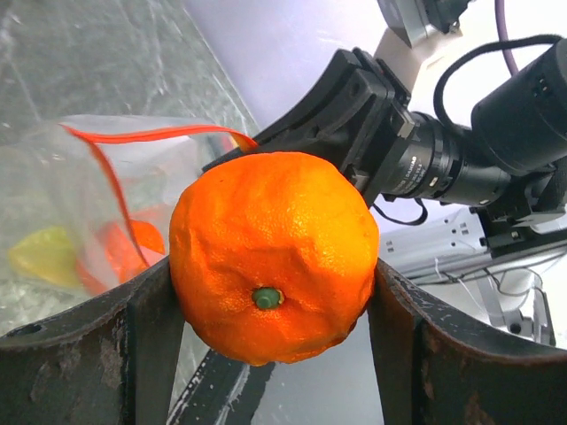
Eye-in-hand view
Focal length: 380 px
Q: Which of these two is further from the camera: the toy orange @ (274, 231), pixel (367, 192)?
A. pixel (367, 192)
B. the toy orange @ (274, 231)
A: A
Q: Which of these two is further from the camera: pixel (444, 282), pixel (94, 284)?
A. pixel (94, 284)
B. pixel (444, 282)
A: B
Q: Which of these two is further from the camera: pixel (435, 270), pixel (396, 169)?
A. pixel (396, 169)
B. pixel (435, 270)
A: B
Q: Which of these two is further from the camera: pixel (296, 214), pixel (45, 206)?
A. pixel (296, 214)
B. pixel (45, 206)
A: B
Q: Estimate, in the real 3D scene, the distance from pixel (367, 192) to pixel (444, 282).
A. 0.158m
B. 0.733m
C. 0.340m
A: B
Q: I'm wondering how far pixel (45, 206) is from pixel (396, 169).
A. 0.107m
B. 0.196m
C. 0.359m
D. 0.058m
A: C
